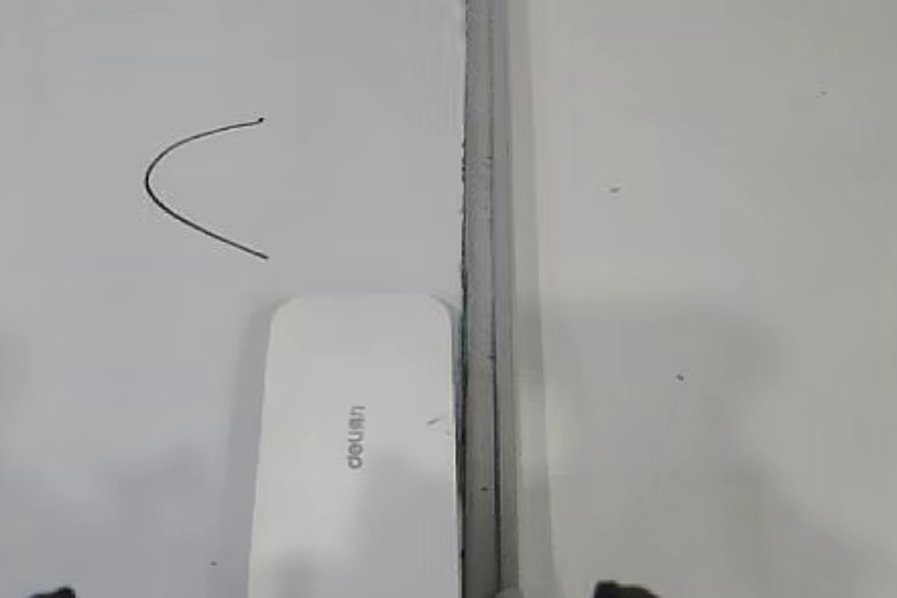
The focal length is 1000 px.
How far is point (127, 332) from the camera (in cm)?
36.6
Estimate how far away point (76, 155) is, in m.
0.416
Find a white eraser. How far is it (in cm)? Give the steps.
Location: (356, 479)
Edge pixels: (255, 484), (456, 484)
Size in pixels = 456 − 255 = 201 px
Real size ≈ 5.8 cm
Distance = focal length × real size / size in pixels = 1000 × 5.8 / 201 = 28.9 cm
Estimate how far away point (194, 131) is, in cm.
41.9
